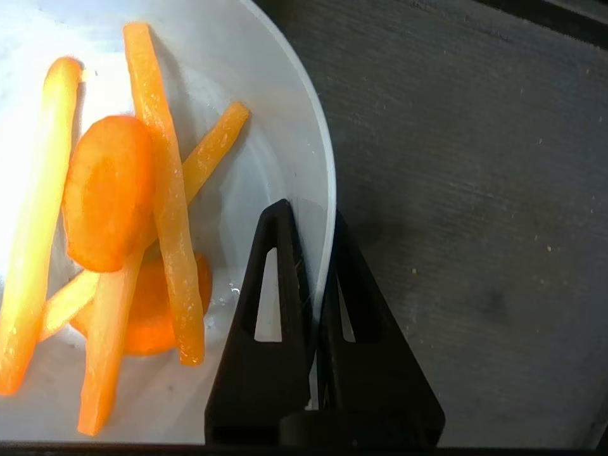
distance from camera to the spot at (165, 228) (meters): 0.118
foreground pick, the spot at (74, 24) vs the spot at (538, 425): spot at (74, 24)
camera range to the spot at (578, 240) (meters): 0.148
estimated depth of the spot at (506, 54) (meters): 0.130
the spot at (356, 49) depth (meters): 0.141
